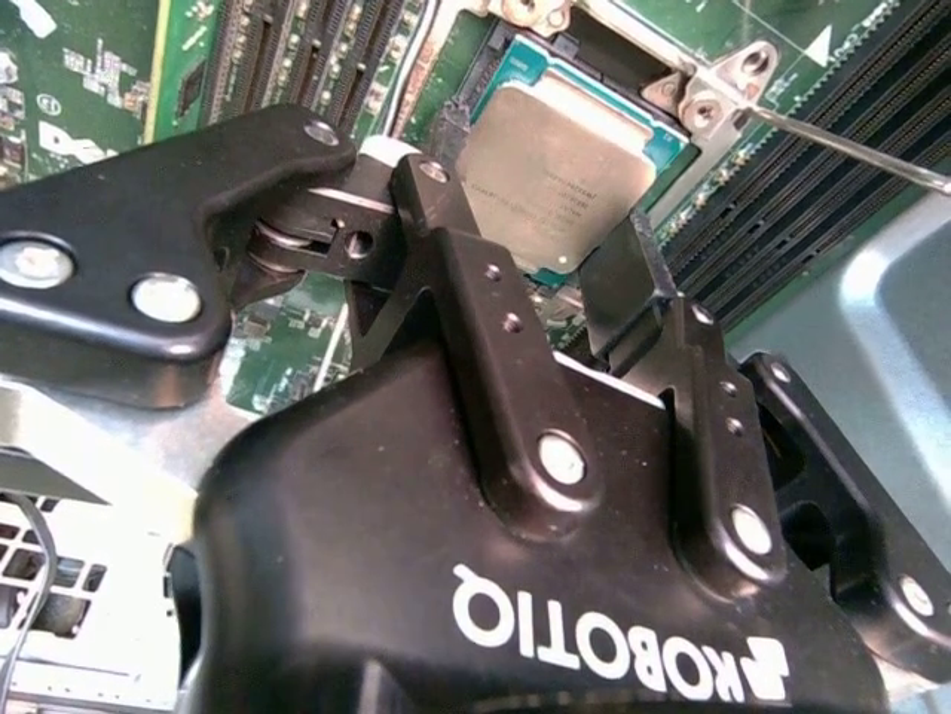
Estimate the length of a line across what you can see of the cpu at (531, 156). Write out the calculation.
True size ≈ 4.0 cm
Edges: (475, 121), (625, 215)
Size in pixels = √((625 − 475)² + (215 − 121)²) = 177 px
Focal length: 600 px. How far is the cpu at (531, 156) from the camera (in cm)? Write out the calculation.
Distance from the camera = focal length × true size / size in pixels = 600 × 4.0 / 177 = 13.6 cm
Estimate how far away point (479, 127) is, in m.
0.130
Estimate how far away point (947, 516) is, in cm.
12.5
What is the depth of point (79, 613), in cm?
21.8
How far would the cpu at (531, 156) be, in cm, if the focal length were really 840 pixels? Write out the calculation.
Distance from the camera = focal length × true size / size in pixels = 840 × 4.0 / 177 = 19.0 cm
